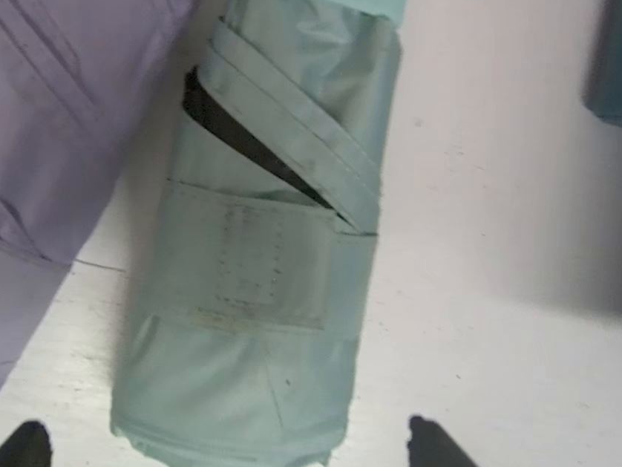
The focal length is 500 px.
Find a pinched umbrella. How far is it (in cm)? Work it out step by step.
Location: (250, 301)
Edge pixels: (186, 81), (387, 114)
Apparent size = sqrt((387 - 186)^2 + (114 - 81)^2) = 204 px
Physical size ≈ 6.1 cm
Depth = focal length * physical size / apparent size = 500 * 6.1 / 204 = 15.0 cm
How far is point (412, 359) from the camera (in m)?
0.198
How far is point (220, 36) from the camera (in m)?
0.148
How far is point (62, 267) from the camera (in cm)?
13.8
